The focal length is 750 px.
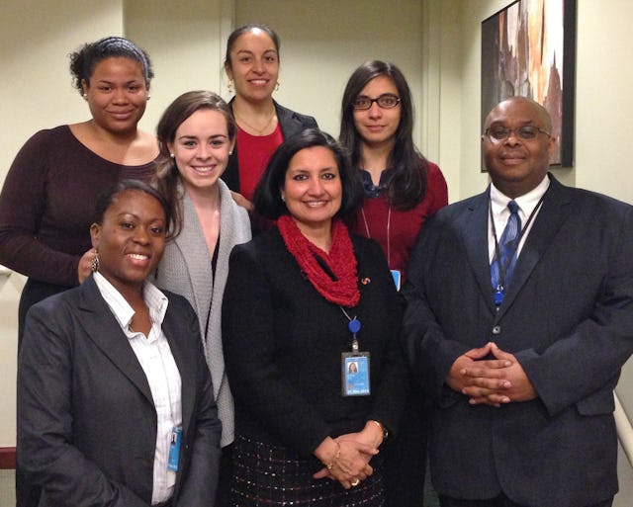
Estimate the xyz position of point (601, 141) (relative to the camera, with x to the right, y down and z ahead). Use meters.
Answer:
(1.18, -0.46, 3.10)

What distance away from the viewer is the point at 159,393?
187 centimetres

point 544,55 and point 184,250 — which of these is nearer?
point 184,250

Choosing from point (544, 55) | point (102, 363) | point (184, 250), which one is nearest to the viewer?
point (102, 363)

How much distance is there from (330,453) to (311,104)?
3437 millimetres

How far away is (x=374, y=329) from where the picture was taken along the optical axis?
220 cm

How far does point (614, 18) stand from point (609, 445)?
1.80m

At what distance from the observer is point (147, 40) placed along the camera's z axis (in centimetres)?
474

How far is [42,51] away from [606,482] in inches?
141

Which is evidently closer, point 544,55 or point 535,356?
point 535,356

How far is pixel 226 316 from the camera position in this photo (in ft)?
7.07

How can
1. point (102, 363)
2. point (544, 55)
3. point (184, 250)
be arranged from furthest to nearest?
point (544, 55), point (184, 250), point (102, 363)

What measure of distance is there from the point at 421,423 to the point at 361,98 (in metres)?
1.09

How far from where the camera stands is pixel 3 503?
11.5 feet

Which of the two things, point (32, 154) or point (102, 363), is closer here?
point (102, 363)

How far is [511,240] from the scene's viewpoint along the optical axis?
2.15 metres

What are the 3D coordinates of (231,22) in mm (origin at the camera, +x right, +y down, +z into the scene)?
(-543, -1486, 4824)

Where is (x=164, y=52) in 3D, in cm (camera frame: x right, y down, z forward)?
(-96, -127, 476)

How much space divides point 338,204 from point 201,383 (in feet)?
2.20

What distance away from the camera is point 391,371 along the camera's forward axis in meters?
2.23

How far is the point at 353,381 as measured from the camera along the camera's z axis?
2.11 m

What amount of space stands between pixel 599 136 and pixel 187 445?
215 cm

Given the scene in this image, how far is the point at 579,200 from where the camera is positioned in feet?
7.00
